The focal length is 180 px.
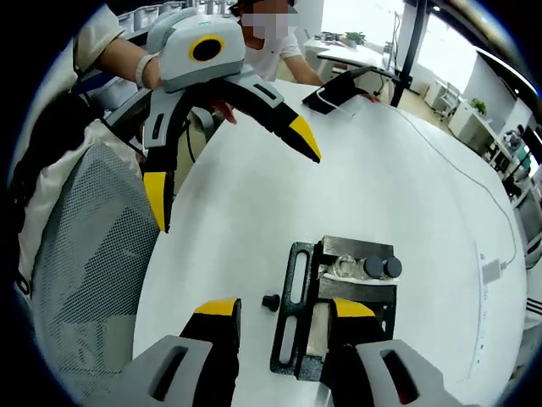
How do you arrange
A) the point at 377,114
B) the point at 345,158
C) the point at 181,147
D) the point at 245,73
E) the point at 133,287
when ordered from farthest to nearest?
1. the point at 181,147
2. the point at 377,114
3. the point at 345,158
4. the point at 133,287
5. the point at 245,73

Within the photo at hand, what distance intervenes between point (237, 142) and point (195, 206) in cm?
14.4

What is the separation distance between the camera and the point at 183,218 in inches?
8.87

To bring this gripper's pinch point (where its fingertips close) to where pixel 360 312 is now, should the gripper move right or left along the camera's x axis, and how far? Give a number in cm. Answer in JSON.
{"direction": "right", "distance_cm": 3.8}

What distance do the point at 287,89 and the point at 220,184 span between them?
14.94 inches

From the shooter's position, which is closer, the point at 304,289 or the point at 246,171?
the point at 304,289

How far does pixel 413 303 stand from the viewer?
16.7 cm

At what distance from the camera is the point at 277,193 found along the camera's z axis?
9.65 inches

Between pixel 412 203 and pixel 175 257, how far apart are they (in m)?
0.366

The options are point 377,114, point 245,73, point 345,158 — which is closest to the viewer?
point 245,73

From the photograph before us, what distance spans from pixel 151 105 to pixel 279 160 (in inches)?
8.05

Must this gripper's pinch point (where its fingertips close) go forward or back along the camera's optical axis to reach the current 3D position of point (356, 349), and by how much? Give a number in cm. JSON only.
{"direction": "back", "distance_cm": 7.5}

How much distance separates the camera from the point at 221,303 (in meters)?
0.091

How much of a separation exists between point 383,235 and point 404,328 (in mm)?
133

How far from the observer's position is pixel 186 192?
0.247m

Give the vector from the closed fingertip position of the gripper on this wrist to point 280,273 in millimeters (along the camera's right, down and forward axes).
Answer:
(-3, 3, 68)

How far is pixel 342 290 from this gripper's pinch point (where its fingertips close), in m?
0.054

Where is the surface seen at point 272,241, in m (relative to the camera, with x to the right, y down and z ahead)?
(-0.009, 0.031, 0.212)

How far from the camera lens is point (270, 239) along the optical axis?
0.697ft

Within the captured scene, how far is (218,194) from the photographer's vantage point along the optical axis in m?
0.244

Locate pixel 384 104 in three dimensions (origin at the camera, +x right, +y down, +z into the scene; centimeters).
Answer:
(33.2, -35.3, 42.4)

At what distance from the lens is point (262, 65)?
0.550 meters

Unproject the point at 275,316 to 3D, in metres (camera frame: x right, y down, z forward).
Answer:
(-0.005, 0.107, 0.169)

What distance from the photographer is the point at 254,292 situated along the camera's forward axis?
0.596 ft

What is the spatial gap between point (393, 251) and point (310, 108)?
1.172 ft

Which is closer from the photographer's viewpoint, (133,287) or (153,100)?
(153,100)
